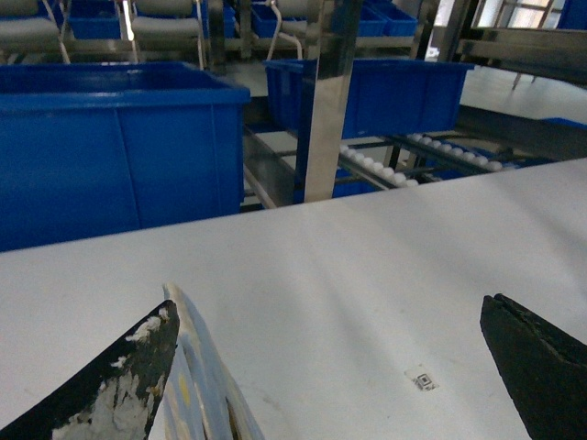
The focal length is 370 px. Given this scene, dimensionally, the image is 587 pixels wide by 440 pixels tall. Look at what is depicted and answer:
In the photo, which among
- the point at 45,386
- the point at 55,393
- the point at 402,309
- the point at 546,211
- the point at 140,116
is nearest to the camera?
the point at 55,393

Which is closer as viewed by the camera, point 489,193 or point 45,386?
point 45,386

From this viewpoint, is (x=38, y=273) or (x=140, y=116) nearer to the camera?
(x=38, y=273)

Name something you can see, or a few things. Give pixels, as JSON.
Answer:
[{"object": "conveyor", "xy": [413, 156]}]

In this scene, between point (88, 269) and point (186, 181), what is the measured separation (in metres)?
0.15

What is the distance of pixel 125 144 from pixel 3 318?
202mm

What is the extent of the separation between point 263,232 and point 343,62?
0.611 feet

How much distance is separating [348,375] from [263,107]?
3.137ft

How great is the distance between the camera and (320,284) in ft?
1.12

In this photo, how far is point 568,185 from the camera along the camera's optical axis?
519 millimetres

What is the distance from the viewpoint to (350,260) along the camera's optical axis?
36.9 cm

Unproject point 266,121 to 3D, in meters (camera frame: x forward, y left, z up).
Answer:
(1.102, 0.105, 0.316)

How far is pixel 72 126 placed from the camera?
1.233 ft

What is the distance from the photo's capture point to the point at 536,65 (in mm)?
957

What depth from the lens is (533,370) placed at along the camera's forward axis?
3.28 inches

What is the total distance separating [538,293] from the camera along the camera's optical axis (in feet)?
1.15

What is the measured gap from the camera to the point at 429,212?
1.455ft

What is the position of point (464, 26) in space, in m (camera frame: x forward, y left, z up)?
(1.117, -0.495, 0.613)
